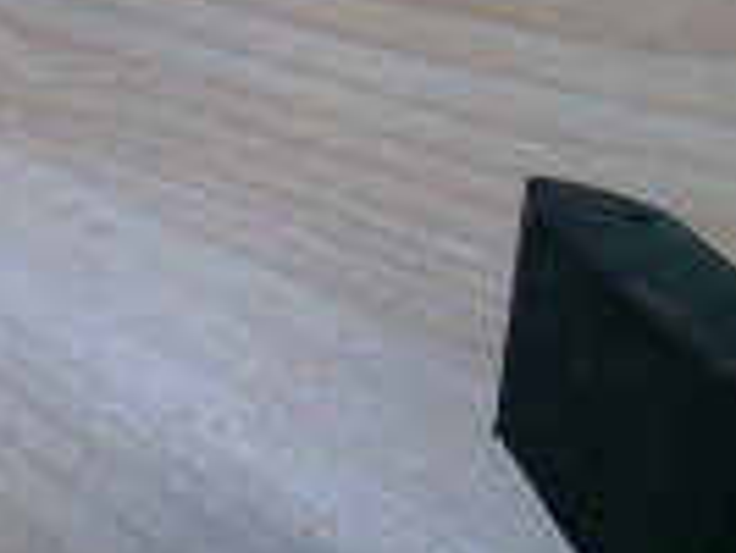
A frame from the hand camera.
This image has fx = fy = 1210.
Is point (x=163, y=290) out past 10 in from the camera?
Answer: no
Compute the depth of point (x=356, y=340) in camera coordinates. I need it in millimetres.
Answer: 143 mm
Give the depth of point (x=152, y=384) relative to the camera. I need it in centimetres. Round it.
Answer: 14 cm
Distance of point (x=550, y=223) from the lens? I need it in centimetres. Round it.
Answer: 10 cm
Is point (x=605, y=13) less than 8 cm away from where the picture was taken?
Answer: no
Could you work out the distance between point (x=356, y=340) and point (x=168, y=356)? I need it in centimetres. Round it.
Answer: 2 cm
